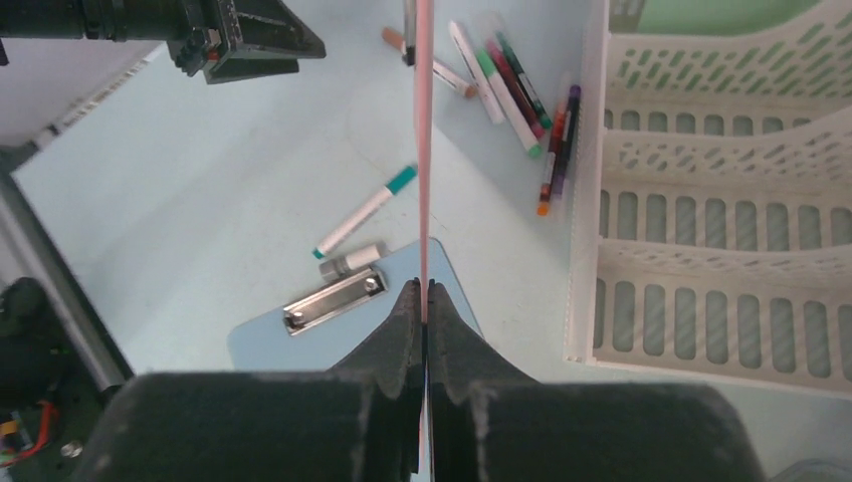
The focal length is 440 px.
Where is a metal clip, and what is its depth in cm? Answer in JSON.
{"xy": [350, 291], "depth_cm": 39.2}
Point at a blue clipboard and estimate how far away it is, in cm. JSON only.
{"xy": [264, 348], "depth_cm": 39.6}
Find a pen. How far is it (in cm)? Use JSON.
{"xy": [572, 114], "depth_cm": 40.2}
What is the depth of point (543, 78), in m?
0.423
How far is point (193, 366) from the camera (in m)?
0.403
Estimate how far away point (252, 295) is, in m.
0.411
